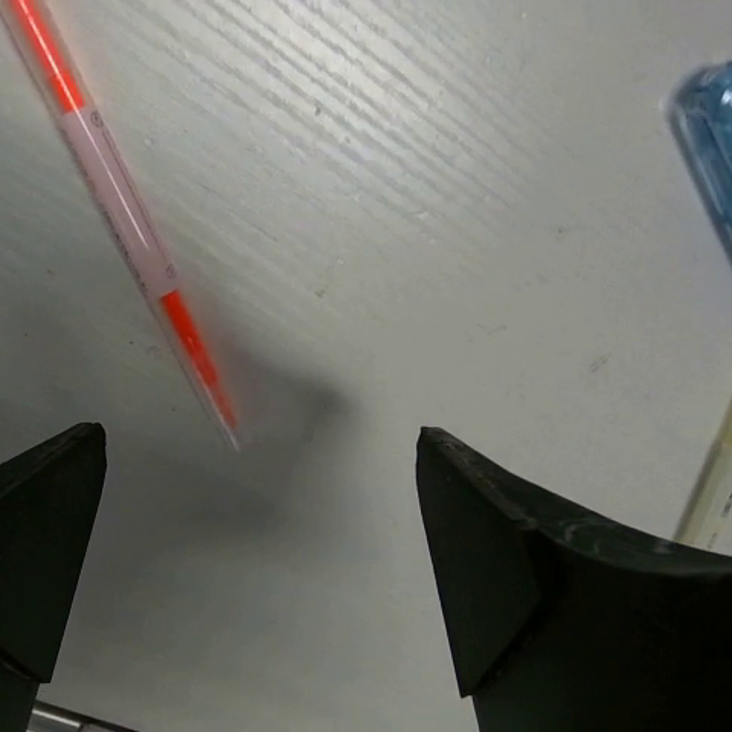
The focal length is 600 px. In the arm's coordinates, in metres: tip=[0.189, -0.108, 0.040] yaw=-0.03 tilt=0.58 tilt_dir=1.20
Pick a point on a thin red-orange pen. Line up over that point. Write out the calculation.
Thin red-orange pen: pixel (92, 145)
Spot straight below the gripper: (238, 394)
Gap right in the image ≈ -0.035 m
Gap up in the image ≈ 0.070 m
Image right, in the arm's axes = (cos(yaw), sin(yaw)) = (cos(-0.03), sin(-0.03)) = (1.000, -0.030)
Image up, in the arm's axes = (-sin(yaw), cos(yaw)) = (0.030, 1.000)
Move = gap right × image right + gap up × image up = -0.035 × (1.000, -0.030) + 0.070 × (0.030, 1.000) = (-0.033, 0.071) m
Goal = tip + move = (0.189, -0.108) + (-0.033, 0.071) = (0.156, -0.037) m
Distance to move = √((-0.033)² + 0.071²) = 0.078 m
Lined up to begin with (within 0.02 m)? 0.078 ≥ 0.02, so no
